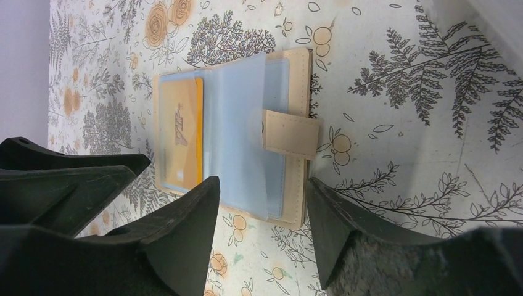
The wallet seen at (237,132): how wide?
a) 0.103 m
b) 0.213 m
a)
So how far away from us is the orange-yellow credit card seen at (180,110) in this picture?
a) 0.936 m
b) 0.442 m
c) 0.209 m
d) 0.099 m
c)
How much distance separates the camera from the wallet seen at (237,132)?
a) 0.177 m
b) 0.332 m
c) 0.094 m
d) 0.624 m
a)
